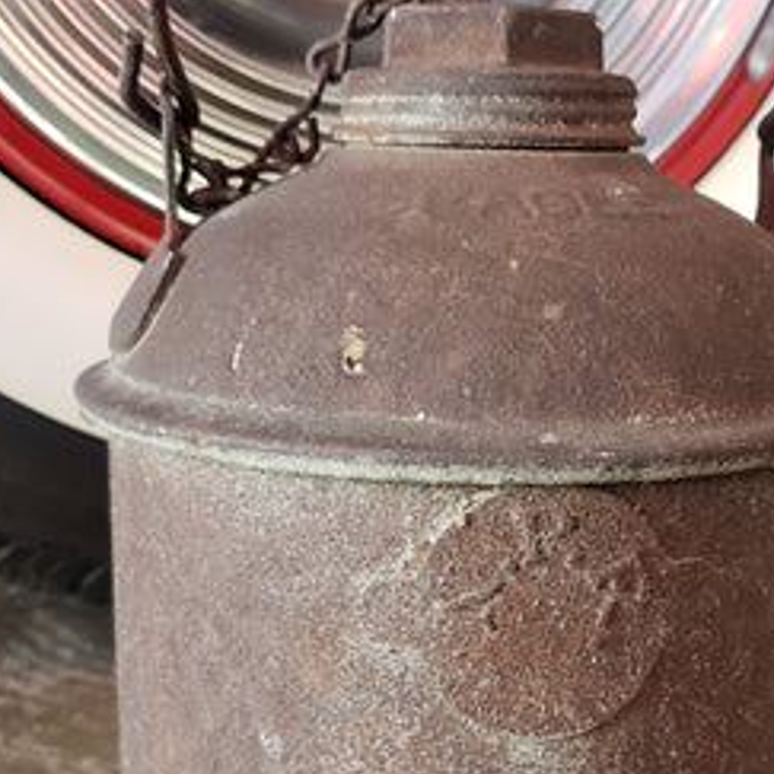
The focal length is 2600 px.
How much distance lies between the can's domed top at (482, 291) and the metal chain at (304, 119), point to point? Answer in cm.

14.8 cm.

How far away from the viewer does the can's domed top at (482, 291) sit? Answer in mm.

582 mm.

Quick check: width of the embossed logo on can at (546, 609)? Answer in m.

0.058 m.

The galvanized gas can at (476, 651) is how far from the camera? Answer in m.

0.586 m.

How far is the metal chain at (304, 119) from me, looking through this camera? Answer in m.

0.710 m.

